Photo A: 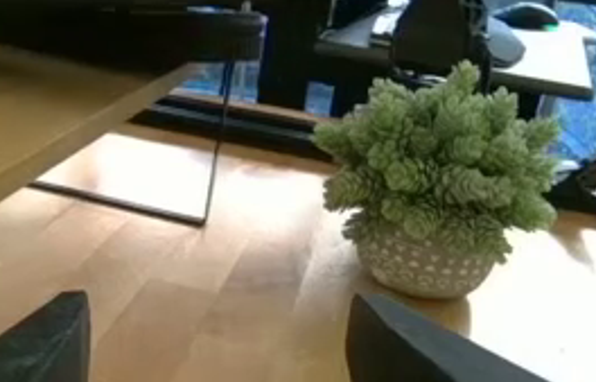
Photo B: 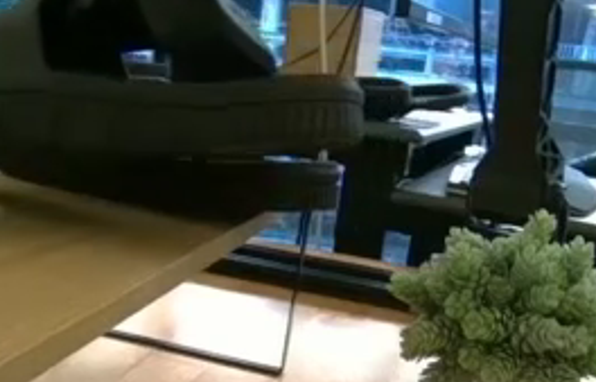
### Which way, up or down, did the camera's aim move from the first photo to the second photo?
Up.

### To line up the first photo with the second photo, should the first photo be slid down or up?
Down.

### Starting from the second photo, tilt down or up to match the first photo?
Down.

